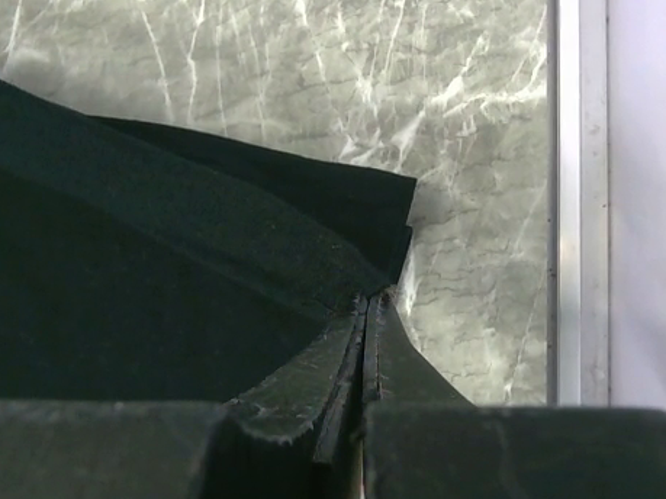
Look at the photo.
Q1. Find the depth of the surface at x=362, y=126. I need it in mm. Reply in plain English.
A1. The camera is 253 millimeters from the surface at x=362, y=126.

Q2. Tell me the distance between the camera and the surface at x=102, y=167. I need it in mm. Reply in plain English.
A2. Around 256 millimeters.

Q3. Depth of the surface at x=578, y=177 from the viewer? I need it in mm. Reply in plain English.
A3. Looks like 244 millimeters.

Q4. Need depth of the surface at x=37, y=96 from the camera. I need it in mm. Reply in plain English.
A4. Estimated at 269 millimeters.

Q5. In this photo, does the surface at x=9, y=232 lie less than 150 millimeters from the point the shot was taken from?
A5. No

